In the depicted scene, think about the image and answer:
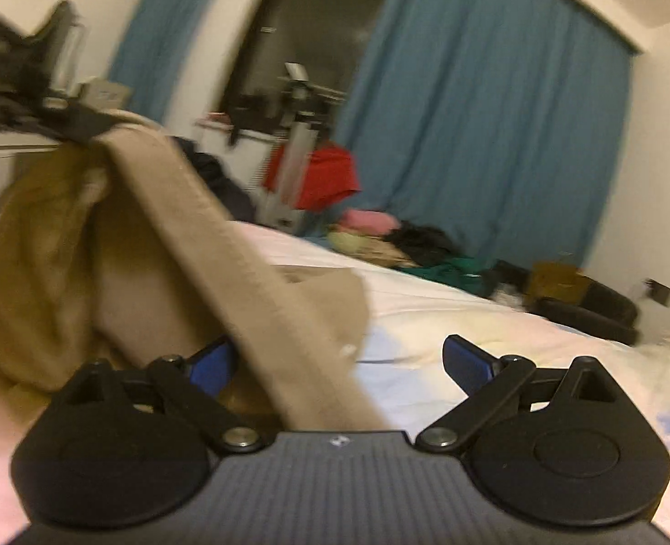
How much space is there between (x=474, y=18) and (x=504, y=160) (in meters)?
0.807

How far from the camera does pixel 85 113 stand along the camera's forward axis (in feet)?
0.371

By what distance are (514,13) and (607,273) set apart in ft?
5.108

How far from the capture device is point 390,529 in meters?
0.038

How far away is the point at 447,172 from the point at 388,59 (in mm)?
639

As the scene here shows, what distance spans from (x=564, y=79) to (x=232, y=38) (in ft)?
6.228

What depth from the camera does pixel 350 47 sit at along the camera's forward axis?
5.246 ft

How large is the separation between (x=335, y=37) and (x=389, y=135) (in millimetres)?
736

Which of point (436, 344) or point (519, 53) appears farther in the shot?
point (519, 53)

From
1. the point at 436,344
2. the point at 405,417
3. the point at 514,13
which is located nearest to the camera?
the point at 405,417

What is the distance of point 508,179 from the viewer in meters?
1.558

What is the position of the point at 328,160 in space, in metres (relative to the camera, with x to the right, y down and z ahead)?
(-0.028, -0.441, 1.284)

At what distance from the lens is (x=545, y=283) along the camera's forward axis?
1.429m

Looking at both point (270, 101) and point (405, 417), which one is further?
point (270, 101)

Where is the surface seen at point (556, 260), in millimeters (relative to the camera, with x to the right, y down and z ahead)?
(1301, -61, 1683)

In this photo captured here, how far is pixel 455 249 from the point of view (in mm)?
1467

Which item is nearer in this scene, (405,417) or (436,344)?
(405,417)

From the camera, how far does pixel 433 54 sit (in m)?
1.376

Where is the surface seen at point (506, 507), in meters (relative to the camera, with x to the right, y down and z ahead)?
(0.026, 0.037, 0.038)

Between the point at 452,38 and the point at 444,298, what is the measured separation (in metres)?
1.481

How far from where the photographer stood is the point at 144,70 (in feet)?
4.789

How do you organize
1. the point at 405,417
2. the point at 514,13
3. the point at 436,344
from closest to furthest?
the point at 405,417, the point at 436,344, the point at 514,13

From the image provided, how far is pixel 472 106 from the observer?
57.23 inches
